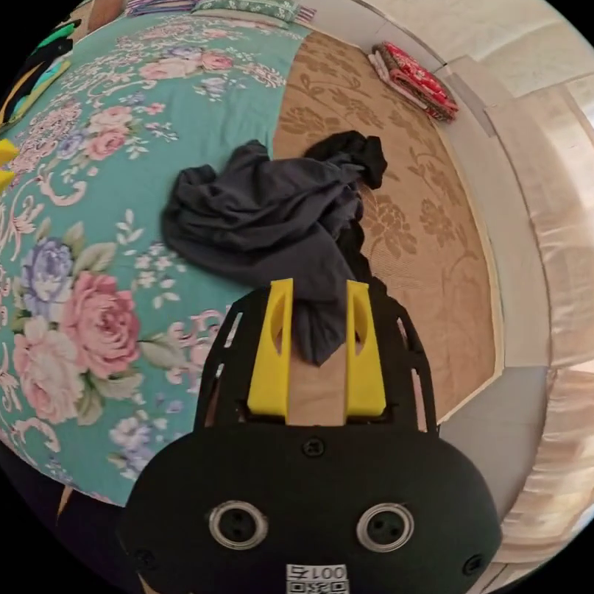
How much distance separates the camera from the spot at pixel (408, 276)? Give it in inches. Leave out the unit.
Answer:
18.8
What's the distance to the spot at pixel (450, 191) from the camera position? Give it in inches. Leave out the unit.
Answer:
26.7
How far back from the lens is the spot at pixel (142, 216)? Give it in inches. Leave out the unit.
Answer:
10.4
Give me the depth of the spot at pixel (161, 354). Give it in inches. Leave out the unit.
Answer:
10.0
